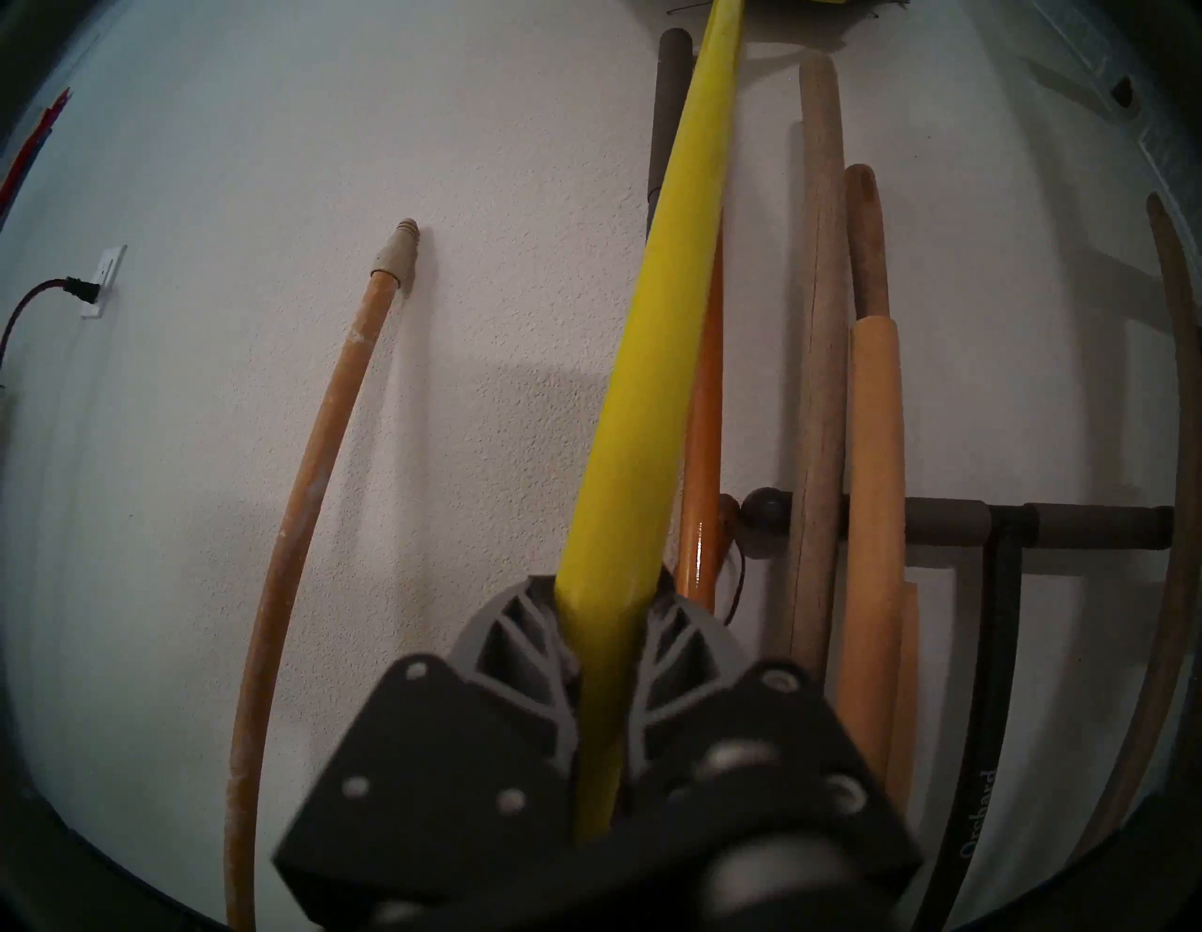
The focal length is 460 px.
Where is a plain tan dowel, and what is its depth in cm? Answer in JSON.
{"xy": [870, 655], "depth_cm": 21.9}
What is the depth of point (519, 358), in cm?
39.6
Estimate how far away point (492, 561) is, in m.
0.371
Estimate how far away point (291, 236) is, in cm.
44.9
